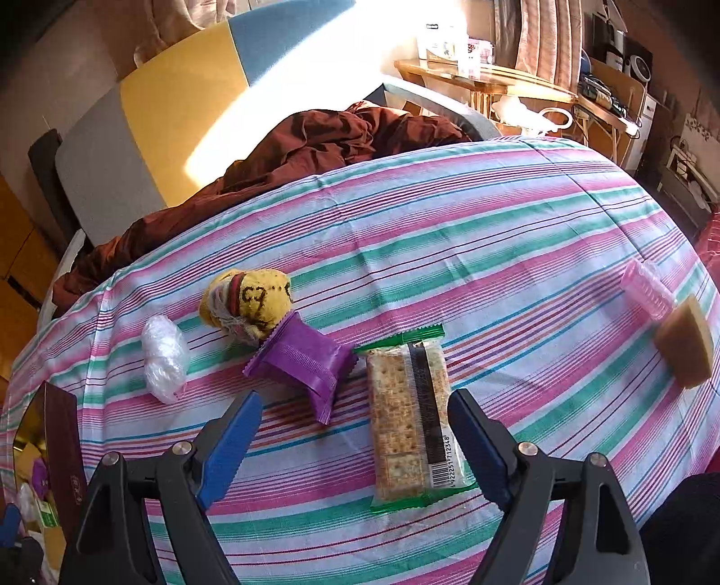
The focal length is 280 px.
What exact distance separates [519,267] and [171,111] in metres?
0.893

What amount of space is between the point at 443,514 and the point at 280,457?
109 mm

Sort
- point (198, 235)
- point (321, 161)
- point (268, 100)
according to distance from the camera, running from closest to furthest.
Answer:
point (198, 235)
point (321, 161)
point (268, 100)

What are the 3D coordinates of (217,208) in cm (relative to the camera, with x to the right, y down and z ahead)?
(-18.2, -14.1, 31.8)

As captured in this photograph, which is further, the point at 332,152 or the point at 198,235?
the point at 332,152

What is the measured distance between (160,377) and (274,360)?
0.100 m

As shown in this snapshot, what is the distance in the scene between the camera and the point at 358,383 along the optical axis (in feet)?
0.592

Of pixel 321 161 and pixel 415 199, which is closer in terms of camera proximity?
pixel 415 199

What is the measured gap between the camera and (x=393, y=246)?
23.6 cm

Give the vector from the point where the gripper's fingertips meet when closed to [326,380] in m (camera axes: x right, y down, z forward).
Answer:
(-0.018, 0.003, 0.032)

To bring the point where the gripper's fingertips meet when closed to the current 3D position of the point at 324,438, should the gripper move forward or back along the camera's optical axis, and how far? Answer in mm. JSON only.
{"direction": "forward", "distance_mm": 33}

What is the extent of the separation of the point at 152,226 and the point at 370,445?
386 mm

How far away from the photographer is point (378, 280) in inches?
8.62

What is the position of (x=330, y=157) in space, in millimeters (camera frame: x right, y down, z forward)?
(-40, -266, 414)

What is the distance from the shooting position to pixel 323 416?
6.40 inches

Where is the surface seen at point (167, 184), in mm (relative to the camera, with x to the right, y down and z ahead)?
(-577, -401, 641)

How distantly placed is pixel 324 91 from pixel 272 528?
910 millimetres

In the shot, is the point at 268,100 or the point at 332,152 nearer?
the point at 332,152

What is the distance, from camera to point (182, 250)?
287 millimetres

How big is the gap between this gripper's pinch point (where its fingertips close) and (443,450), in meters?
0.059

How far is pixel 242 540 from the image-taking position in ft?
0.417

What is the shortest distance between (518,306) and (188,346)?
0.917 feet

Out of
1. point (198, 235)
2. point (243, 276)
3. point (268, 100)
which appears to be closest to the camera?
point (243, 276)

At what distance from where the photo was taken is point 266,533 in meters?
0.130

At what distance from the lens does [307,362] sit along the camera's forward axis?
15.9cm

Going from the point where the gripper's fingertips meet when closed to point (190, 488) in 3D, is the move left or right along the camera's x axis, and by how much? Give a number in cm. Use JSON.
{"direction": "left", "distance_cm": 4.7}

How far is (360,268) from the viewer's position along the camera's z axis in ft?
0.753
